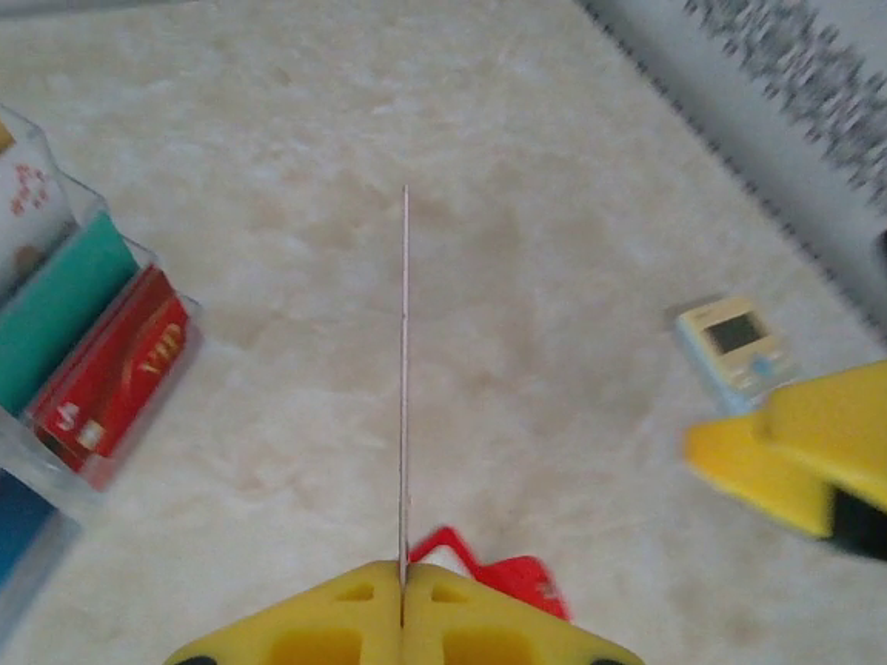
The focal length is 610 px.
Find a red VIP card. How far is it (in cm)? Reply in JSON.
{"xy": [94, 404], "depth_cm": 25.4}
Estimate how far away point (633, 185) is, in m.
0.51
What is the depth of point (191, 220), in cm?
35.1
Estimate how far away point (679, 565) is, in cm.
36.0
